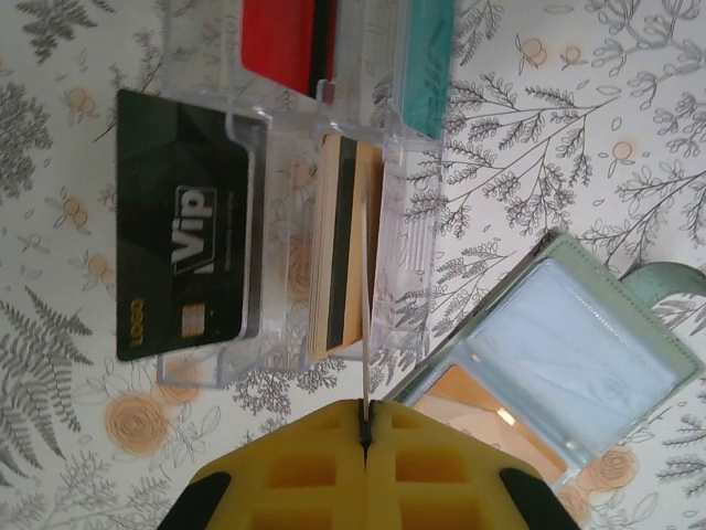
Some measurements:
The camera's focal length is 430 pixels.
the red card located at (285, 42) observed depth = 0.152 meters
the teal card located at (426, 55) distance to camera = 0.188 meters
greater camera distance (the black card located at (182, 254), point (564, 139)) = Point (564, 139)
point (330, 246) z distance from camera = 0.167 meters
point (287, 60) distance from viewpoint = 0.155 meters
